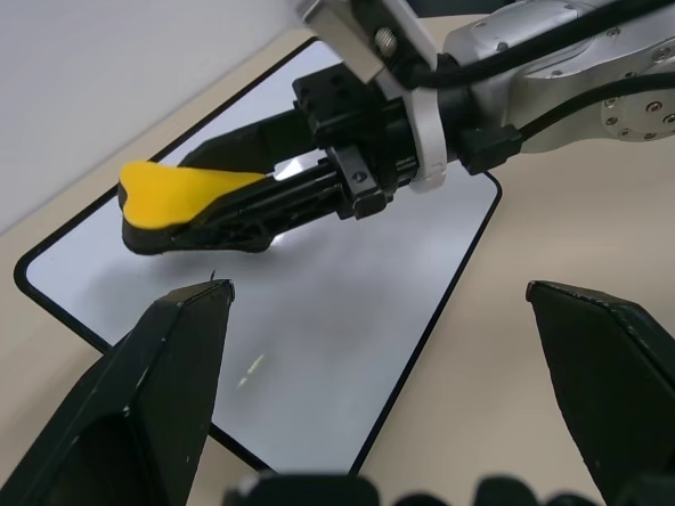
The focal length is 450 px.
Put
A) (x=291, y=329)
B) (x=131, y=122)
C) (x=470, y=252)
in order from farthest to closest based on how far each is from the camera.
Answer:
(x=131, y=122), (x=470, y=252), (x=291, y=329)

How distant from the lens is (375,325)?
27.3 cm

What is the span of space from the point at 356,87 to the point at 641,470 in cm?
16.0

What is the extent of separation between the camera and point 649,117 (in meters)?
0.193

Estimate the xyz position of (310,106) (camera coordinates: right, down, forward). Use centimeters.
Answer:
(-1.1, -6.0, 18.6)

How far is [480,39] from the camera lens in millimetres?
181

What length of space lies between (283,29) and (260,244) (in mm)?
678

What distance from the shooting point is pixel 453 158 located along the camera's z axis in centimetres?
19.9

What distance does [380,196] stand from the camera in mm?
175

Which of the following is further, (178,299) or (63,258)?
(63,258)

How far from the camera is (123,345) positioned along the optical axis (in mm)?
69

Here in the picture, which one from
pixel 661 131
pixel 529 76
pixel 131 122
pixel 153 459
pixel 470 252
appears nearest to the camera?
pixel 153 459

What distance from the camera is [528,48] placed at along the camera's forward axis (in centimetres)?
16.4

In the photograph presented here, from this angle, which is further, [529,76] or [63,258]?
[63,258]

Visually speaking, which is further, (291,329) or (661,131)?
(291,329)

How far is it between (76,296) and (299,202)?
123 millimetres

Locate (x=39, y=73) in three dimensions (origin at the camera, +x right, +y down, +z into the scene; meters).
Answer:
(-0.317, -0.191, 0.484)

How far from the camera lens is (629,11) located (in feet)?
0.515

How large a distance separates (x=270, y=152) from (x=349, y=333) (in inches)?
4.49

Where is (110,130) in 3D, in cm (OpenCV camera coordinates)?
(-28.1, -15.2, 56.3)

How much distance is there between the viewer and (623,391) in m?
0.071

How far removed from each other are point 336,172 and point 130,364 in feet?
0.429

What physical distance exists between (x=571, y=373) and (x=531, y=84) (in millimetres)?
132
